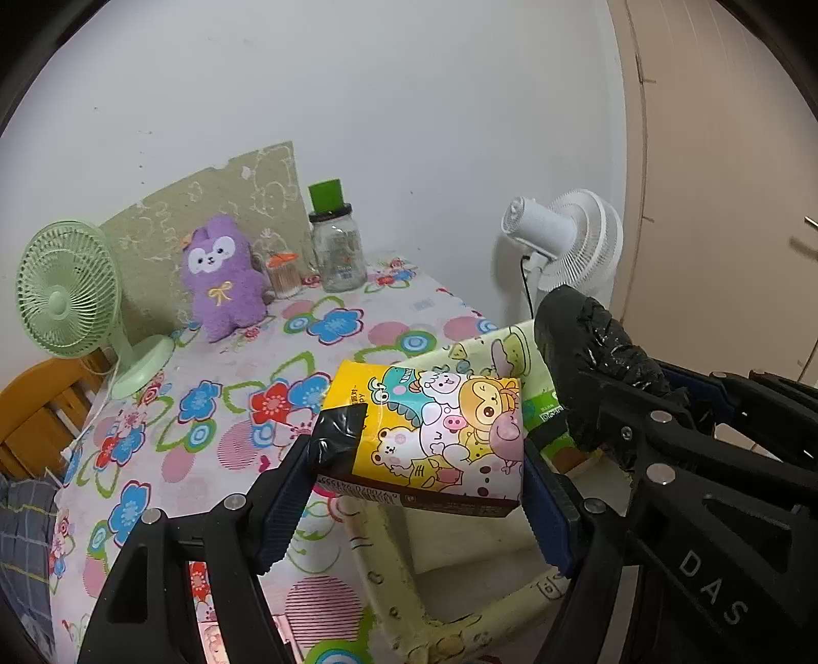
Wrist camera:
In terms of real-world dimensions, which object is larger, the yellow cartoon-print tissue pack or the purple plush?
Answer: the purple plush
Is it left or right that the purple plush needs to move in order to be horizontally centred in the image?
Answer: right
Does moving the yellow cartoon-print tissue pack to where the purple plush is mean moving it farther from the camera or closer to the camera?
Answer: farther
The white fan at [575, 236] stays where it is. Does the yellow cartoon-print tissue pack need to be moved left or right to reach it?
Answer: right
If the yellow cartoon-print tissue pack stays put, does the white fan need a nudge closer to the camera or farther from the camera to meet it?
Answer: closer
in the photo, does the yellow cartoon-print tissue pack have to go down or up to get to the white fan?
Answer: up
